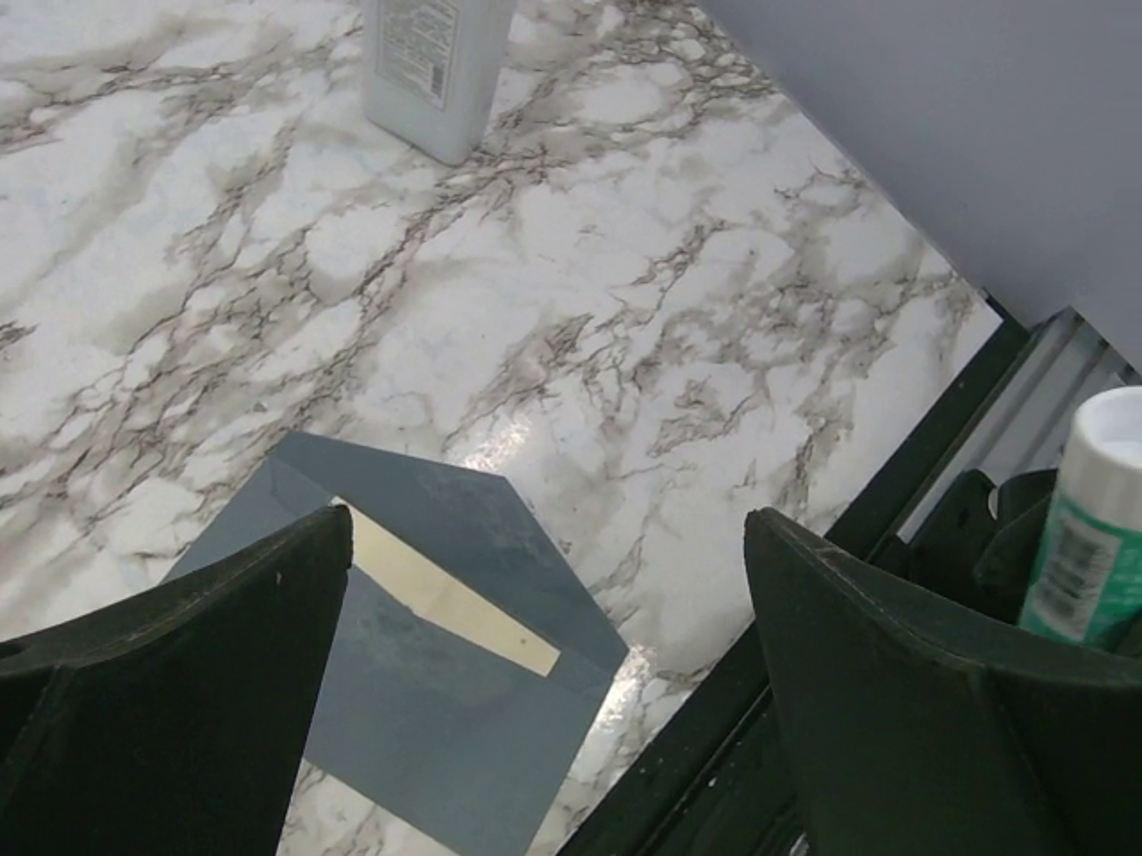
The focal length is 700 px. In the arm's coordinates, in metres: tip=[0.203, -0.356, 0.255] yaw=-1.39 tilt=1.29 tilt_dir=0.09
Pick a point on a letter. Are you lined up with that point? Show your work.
Letter: pixel (454, 600)
Spot straight below the gripper: (432, 645)
Offset right in the picture ≈ 0.009 m
Offset up in the picture ≈ 0.024 m
Picture right, in the arm's axes = (cos(yaw), sin(yaw)) = (cos(-1.39), sin(-1.39)) = (0.180, -0.984)
Picture up, in the arm's axes = (-sin(yaw), cos(yaw)) = (0.984, 0.180)
Move = offset right * picture right + offset up * picture up = 0.009 * (0.180, -0.984) + 0.024 * (0.984, 0.180) = (0.025, -0.005) m
New position = tip + move = (0.203, -0.356) + (0.025, -0.005) = (0.228, -0.361) m
Length of the move = sqrt(0.025^2 + (-0.005)^2) = 0.025 m
Lined up (within 0.02 m)? 0.025 >= 0.02, so no
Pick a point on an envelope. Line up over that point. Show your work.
Envelope: pixel (448, 712)
Spot straight below the gripper: (432, 645)
Offset right in the picture ≈ 0.011 m
Offset up in the picture ≈ -0.031 m
Picture right, in the arm's axes = (cos(yaw), sin(yaw)) = (cos(-1.39), sin(-1.39)) = (0.180, -0.984)
Picture up, in the arm's axes = (-sin(yaw), cos(yaw)) = (0.984, 0.180)
Move = offset right * picture right + offset up * picture up = 0.011 * (0.180, -0.984) + (-0.031) * (0.984, 0.180) = (-0.029, -0.016) m
New position = tip + move = (0.203, -0.356) + (-0.029, -0.016) = (0.174, -0.372) m
Length of the move = sqrt((-0.029)^2 + (-0.016)^2) = 0.033 m
Lined up already (within 0.02 m)? 0.033 >= 0.02, so no
